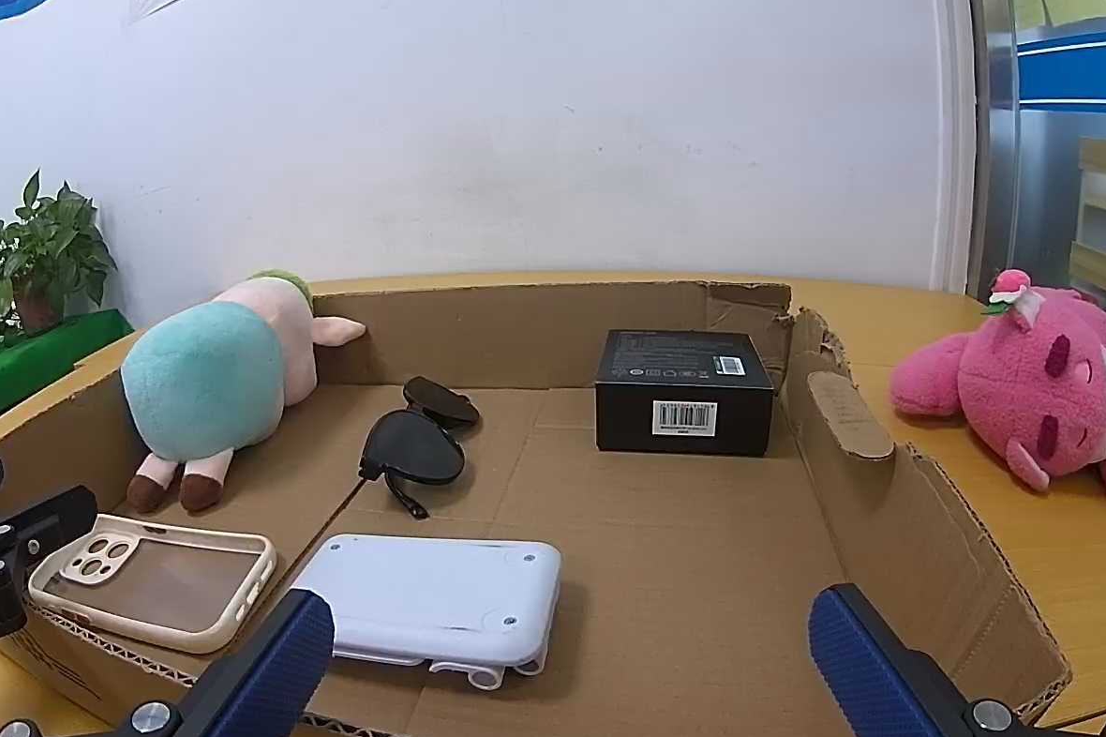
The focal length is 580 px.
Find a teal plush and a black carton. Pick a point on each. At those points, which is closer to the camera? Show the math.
Teal plush: at (201, 380), depth ~ 28.1 cm
Black carton: at (674, 393), depth ~ 31.5 cm
Comparison: 28.1 < 31.5
Answer: teal plush
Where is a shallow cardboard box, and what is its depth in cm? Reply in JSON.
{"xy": [680, 735], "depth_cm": 16.9}
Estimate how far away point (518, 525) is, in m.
0.280
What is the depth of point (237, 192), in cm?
88.2
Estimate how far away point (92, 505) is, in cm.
16.0
